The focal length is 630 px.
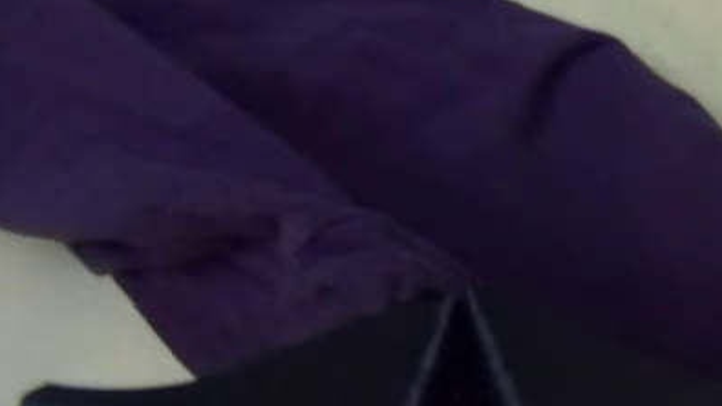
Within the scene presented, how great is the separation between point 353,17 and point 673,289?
159 millimetres

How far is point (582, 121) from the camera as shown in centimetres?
20.9

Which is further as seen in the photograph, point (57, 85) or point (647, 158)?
point (57, 85)

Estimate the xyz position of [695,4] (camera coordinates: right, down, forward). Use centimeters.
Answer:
(14.6, -8.6, 23.8)

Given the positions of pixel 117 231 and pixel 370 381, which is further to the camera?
pixel 117 231

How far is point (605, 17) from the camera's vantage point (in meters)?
0.245

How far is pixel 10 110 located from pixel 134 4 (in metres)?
0.079

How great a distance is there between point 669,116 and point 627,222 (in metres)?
0.040

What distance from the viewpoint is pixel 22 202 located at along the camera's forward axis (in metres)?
0.241

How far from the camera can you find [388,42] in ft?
0.774

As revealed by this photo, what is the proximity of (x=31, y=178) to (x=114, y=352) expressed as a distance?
0.079 meters

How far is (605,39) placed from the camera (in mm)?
210

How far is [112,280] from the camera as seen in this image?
257mm

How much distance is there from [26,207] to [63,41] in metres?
0.071

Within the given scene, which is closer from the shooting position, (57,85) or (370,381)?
(370,381)

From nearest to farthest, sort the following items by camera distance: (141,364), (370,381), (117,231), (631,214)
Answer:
(370,381), (631,214), (117,231), (141,364)

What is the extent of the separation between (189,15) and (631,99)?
19.1 centimetres

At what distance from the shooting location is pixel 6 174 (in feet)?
0.803

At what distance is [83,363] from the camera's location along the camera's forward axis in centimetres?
25.2

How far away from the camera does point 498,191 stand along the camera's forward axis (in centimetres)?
21.4

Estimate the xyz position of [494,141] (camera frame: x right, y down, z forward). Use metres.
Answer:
(0.047, -0.021, 0.217)

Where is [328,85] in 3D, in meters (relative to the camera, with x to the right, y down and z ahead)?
(-0.013, -0.045, 0.237)

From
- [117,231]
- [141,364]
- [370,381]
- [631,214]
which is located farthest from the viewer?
[141,364]
